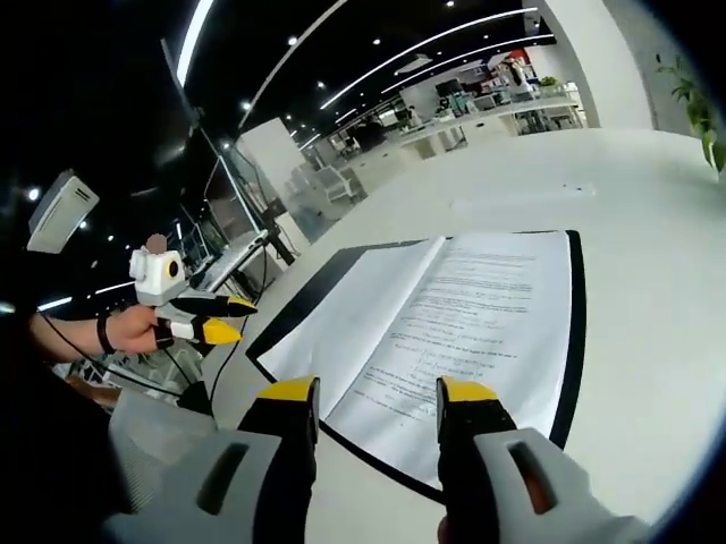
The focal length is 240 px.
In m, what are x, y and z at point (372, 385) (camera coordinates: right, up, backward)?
(0.001, -0.102, -0.208)

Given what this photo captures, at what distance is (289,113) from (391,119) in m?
2.266

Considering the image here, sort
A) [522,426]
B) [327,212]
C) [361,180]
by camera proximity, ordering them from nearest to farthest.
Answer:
[522,426]
[361,180]
[327,212]

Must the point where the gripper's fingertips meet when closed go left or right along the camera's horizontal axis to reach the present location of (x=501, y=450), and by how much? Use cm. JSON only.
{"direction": "right", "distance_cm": 3.5}

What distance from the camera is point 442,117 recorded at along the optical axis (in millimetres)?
4292

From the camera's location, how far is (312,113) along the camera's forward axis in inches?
165.76

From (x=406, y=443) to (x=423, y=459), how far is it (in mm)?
20

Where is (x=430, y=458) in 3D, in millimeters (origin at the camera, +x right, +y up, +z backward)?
(40, -125, -126)

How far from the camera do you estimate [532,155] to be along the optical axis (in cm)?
47.6

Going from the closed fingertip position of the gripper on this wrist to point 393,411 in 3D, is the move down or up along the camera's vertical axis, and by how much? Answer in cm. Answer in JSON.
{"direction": "down", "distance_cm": 5.0}

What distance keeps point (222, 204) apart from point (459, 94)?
5.410 meters

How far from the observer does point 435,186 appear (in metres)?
0.610

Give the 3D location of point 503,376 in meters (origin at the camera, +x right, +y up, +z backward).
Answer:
(0.099, -0.075, -0.150)

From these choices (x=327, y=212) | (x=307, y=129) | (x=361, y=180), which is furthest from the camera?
(x=307, y=129)

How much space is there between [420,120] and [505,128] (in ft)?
11.925

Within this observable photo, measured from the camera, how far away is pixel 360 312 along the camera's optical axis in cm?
32.0

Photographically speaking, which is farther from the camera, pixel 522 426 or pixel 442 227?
pixel 442 227

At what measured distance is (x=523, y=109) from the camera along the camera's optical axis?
1399 mm

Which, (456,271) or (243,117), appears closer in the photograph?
(456,271)

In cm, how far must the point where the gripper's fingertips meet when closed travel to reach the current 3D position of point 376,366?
10.4

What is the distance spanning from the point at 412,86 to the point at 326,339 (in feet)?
19.256

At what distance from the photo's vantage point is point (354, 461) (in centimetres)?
15.9

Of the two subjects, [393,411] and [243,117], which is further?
[243,117]

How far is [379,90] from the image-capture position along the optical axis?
164.79 inches

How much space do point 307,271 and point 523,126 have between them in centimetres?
444.7

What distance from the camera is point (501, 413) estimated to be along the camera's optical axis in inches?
2.76

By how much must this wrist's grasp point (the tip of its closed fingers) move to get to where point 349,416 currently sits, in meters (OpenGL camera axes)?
(-0.024, -0.065, -0.064)
